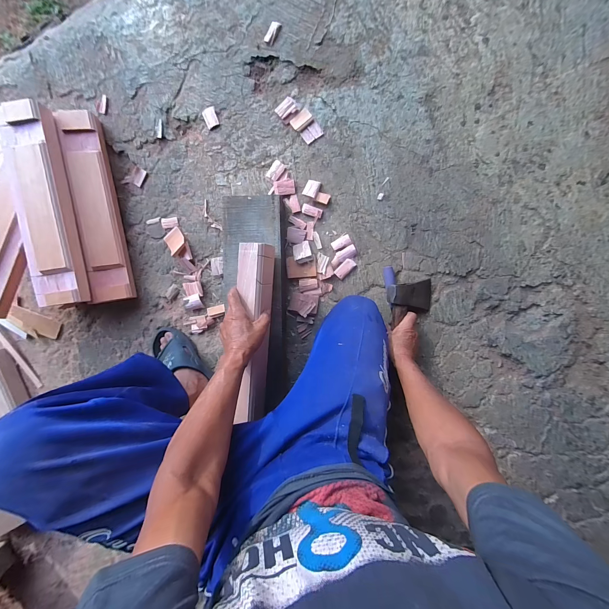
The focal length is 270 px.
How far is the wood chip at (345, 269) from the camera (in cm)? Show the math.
Edge pixels: (336, 277), (354, 260)
Real size ≈ 6.4 cm
Apparent size = √((354 - 336)² + (277 - 260)²) = 25 px
Depth = focal length · real size / apparent size = 270 · 6.4 / 25 = 69.1 cm
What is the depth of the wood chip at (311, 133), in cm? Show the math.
Edge pixels: (302, 139), (320, 126)
Real size ≈ 5.6 cm
Apparent size = √((320 - 302)² + (139 - 126)²) = 22 px
Depth = focal length · real size / apparent size = 270 · 5.6 / 22 = 68.7 cm
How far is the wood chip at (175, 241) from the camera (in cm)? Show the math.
Edge pixels: (170, 230), (181, 252)
Real size ≈ 6.8 cm
Apparent size = √((181 - 170)² + (252 - 230)²) = 25 px
Depth = focal length · real size / apparent size = 270 · 6.8 / 25 = 73.4 cm
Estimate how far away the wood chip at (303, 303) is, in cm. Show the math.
Edge pixels: (288, 305), (318, 305)
Real size ≈ 8.0 cm
Apparent size = 318 - 288 = 30 px
Depth = focal length · real size / apparent size = 270 · 8.0 / 30 = 72.0 cm
